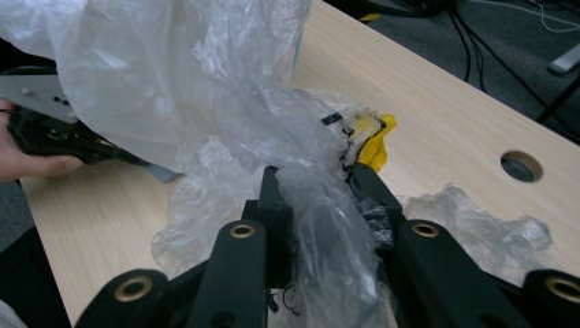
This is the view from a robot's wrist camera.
the wrap at (x=287, y=130) distance from viewpoint: 115 mm
the bag at (x=125, y=70) distance from viewpoint: 212 mm
pixel (x=524, y=135) distance from viewpoint: 408 mm
pixel (x=443, y=125) distance from viewpoint: 424 mm
pixel (x=309, y=67) distance from viewpoint: 498 mm
pixel (x=279, y=256) distance from viewpoint: 79 mm
